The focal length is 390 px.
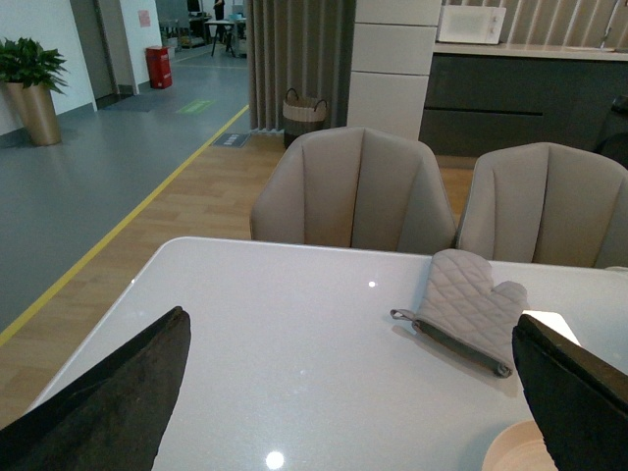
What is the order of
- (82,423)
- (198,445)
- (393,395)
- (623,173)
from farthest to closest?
(623,173) → (393,395) → (198,445) → (82,423)

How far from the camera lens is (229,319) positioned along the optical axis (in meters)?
0.61

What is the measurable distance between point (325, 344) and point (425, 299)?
0.552 ft

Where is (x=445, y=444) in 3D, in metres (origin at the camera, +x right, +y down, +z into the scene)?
(0.149, 0.228, 0.436)

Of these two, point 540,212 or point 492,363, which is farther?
point 540,212

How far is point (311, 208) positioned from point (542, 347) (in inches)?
32.80

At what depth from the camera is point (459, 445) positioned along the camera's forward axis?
17.08 inches

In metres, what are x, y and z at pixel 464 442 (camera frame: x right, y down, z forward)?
(0.170, 0.226, 0.437)

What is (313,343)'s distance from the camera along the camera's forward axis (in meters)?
0.57

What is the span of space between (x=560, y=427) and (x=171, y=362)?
8.6 centimetres

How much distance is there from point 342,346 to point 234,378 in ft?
0.52

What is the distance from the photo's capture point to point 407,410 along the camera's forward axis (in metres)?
0.47

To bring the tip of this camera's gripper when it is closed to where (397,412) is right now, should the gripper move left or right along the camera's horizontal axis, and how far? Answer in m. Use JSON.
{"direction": "right", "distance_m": 0.093}

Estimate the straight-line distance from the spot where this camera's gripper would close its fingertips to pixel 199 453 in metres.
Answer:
0.41

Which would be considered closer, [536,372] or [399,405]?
[536,372]

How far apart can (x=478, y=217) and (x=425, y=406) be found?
0.48 m

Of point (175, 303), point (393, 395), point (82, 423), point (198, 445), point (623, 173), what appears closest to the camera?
point (82, 423)

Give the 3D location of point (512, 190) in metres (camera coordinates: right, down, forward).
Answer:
(0.440, -0.111, 0.860)

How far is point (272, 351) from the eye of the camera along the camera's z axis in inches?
21.93

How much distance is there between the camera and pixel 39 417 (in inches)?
2.47

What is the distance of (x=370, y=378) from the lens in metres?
0.52

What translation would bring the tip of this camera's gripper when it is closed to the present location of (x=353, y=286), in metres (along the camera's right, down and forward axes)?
(0.062, 0.058, 0.592)

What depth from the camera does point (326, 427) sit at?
45.3 cm

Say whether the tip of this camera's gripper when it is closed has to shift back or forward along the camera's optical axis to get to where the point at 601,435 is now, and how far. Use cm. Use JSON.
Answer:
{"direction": "back", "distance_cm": 2.9}

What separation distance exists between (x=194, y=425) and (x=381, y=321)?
30.4cm

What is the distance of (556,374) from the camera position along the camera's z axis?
0.08 meters

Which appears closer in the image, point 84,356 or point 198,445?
point 198,445
